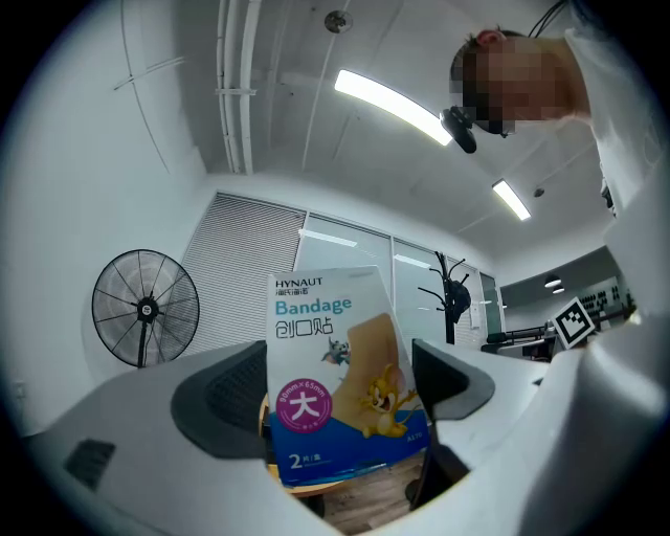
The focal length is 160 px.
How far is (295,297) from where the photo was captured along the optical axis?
0.110 metres

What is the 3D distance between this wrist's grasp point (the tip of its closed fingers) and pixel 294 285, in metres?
0.056

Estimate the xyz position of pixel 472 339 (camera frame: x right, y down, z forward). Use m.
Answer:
(2.142, 1.165, 1.927)

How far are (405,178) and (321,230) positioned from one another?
5.822ft

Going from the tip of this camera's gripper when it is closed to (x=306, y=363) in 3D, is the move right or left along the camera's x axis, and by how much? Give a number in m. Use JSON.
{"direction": "left", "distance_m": 0.028}

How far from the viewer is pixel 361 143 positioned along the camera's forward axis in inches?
69.65

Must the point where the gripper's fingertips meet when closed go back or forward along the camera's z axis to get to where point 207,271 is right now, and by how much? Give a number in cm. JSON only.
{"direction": "forward", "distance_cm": 107.1}

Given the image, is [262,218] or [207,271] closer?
[207,271]

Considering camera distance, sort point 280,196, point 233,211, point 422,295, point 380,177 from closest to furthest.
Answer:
1. point 233,211
2. point 280,196
3. point 422,295
4. point 380,177

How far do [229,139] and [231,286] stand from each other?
58.33 inches

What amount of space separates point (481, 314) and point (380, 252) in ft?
7.562

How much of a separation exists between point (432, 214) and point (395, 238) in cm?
122.5

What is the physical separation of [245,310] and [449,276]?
5.243ft

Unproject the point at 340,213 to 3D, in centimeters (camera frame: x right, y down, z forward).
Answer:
(3.4, -65.1, 185.2)

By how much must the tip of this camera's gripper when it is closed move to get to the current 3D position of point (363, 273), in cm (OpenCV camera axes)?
(1.2, -4.8, 1.2)

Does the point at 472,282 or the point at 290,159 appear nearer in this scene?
the point at 290,159

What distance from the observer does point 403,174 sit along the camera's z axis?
6.767 feet

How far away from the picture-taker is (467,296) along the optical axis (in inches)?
32.48

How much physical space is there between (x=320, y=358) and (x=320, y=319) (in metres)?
0.025

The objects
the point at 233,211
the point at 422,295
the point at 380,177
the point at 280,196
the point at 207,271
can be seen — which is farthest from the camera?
the point at 380,177

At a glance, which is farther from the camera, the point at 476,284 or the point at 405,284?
the point at 476,284

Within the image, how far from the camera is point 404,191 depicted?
2.353 metres

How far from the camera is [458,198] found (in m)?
2.189

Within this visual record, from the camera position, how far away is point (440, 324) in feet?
5.933

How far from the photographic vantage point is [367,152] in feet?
6.099

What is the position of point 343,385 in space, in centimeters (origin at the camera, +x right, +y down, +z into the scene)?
(0.4, 7.2, 8.2)

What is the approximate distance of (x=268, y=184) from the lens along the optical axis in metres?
1.658
